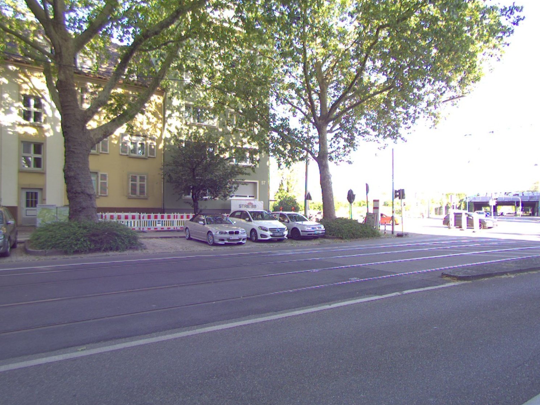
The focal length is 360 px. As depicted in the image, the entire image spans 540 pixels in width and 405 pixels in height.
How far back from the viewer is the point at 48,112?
907 inches

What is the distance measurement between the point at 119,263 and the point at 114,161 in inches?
733

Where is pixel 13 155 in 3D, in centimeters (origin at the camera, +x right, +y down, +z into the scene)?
(-1615, -284, 2185)

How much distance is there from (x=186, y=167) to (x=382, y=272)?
22701 mm

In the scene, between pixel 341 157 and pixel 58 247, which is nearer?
pixel 58 247

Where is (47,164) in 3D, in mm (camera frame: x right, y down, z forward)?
(-14675, -2438, 22930)

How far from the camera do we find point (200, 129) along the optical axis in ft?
95.8

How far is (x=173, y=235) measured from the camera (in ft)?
61.7

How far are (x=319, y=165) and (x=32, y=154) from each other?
18692 millimetres

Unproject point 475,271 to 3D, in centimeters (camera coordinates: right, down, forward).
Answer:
(448, 146, 805)

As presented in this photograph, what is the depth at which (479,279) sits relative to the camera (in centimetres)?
761

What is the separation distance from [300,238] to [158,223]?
8631 mm

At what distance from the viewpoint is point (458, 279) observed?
7.60m

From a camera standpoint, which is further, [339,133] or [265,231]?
[339,133]

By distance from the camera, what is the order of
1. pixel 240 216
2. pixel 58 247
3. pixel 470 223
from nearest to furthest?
pixel 58 247 → pixel 240 216 → pixel 470 223

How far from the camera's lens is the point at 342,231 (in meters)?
20.1

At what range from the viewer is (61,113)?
44.7 feet

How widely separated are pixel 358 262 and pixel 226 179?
22.0 m

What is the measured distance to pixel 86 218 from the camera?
45.1 ft

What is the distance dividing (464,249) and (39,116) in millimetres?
25022

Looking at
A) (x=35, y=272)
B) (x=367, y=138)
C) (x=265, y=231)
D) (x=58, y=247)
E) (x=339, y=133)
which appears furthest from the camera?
(x=367, y=138)

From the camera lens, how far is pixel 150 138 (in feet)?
89.0

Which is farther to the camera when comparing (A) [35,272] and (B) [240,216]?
(B) [240,216]
